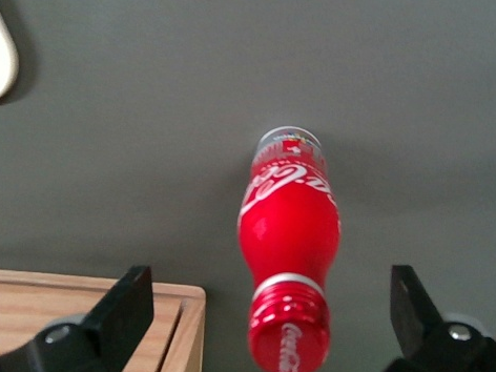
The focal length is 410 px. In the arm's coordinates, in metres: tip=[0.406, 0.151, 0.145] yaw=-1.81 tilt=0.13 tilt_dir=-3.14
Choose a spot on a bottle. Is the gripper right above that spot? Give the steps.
Bottle: at (288, 249)
Going straight down, the gripper lands at: (267, 273)
Error right in the picture ≈ 0.008 m
Error up in the picture ≈ 0.006 m
Picture right, in the arm's axes = (cos(yaw), sin(yaw)) = (cos(-1.81), sin(-1.81)) = (-0.237, -0.972)
Picture up, in the arm's axes = (-sin(yaw), cos(yaw)) = (0.972, -0.237)
Move = error right × picture right + error up × picture up = 0.008 × (-0.237, -0.972) + 0.006 × (0.972, -0.237) = (0.004, -0.009) m
Goal = tip + move = (0.406, 0.151) + (0.004, -0.009) = (0.410, 0.142) m
Length of the move = √(0.004² + (-0.009)²) = 0.010 m
Lined up (within 0.02 m)? 0.010 < 0.02, so yes
